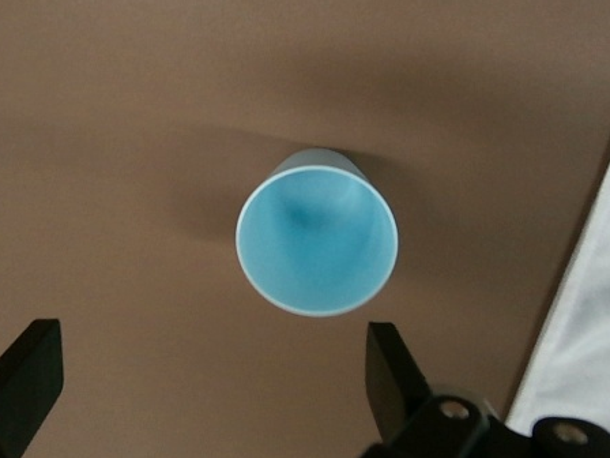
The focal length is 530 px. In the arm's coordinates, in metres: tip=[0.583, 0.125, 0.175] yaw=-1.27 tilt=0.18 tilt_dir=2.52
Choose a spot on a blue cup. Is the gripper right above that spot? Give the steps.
Blue cup: pixel (316, 229)
Spot straight below the gripper: (261, 218)
Offset right in the image ≈ 0.030 m
Offset up in the image ≈ -0.019 m
Image right, in the arm's axes = (cos(yaw), sin(yaw)) = (cos(-1.27), sin(-1.27)) = (0.296, -0.955)
Image up, in the arm's axes = (-sin(yaw), cos(yaw)) = (0.955, 0.296)
Move = offset right · image right + offset up · image up = 0.030 · (0.296, -0.955) + (-0.019) · (0.955, 0.296) = (-0.009, -0.034) m
Target = tip + move = (0.583, 0.125) + (-0.009, -0.034) = (0.574, 0.091) m
Length of the move = √((-0.009)² + (-0.034)²) = 0.035 m
Lined up (within 0.02 m)? 0.035 ≥ 0.02, so no
